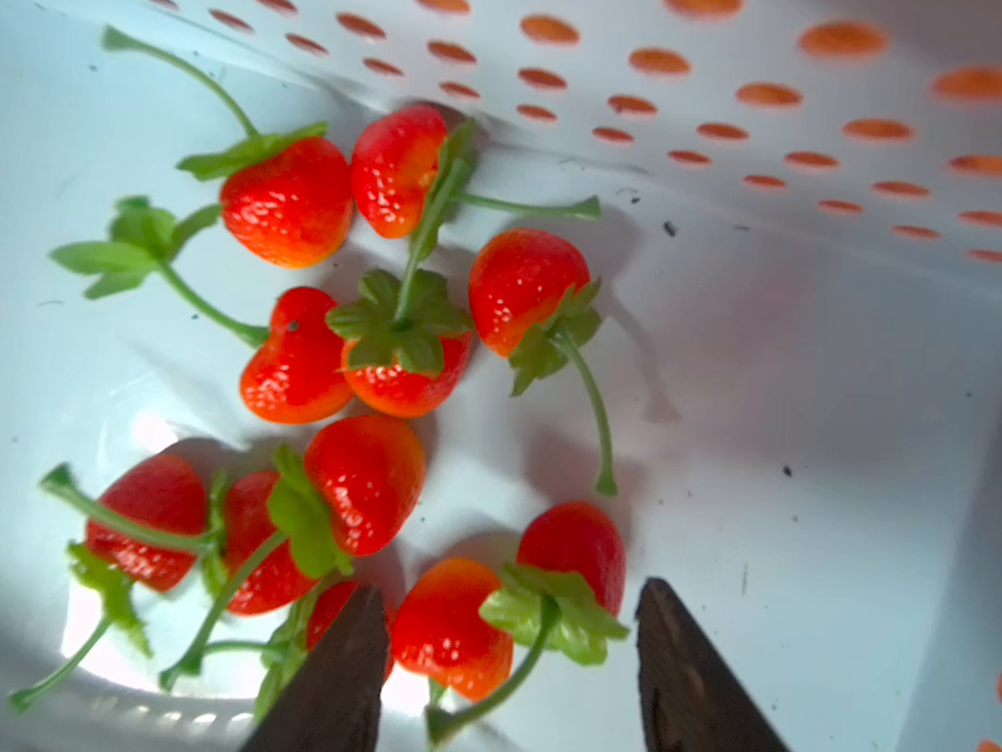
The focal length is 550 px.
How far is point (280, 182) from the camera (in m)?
0.109
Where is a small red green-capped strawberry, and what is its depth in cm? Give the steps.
Location: (446, 646)
Edges: (405, 598), (512, 650)
Apparent size = sqrt((512 - 405)**2 + (650 - 598)**2) = 119 px
Actual size ~ 2.5 cm
Depth = focal length * actual size / apparent size = 550 * 2.5 / 119 = 11.6 cm
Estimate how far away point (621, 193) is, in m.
0.122
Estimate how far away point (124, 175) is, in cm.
12.5
